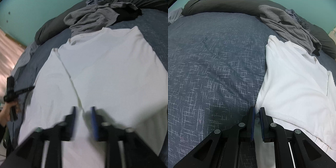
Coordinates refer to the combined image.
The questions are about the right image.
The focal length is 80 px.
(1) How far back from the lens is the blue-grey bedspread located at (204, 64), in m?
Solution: 0.132
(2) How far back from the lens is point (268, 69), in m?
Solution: 0.157
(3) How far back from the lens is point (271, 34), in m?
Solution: 0.287
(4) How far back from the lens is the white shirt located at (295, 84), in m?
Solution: 0.157
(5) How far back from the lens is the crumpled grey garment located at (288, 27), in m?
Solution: 0.333
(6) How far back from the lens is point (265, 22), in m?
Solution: 0.362
